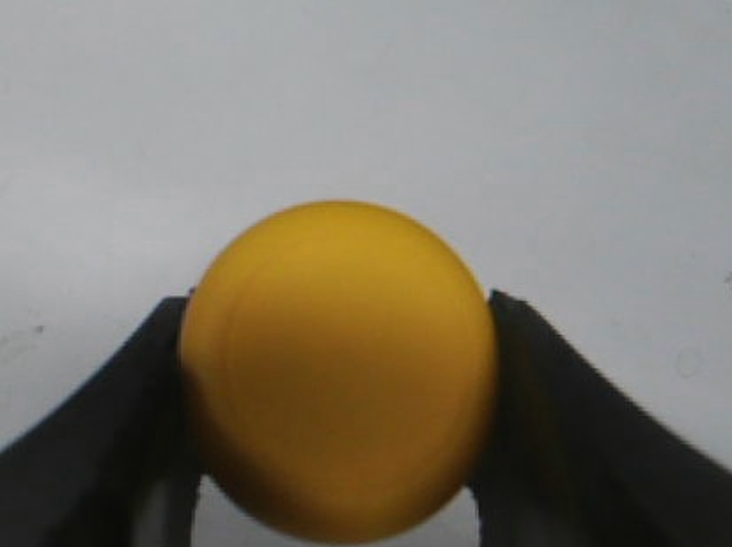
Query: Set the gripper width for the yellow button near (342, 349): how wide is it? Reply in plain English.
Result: The physical width of the yellow button near (342, 349) comes out to 0.037 m.
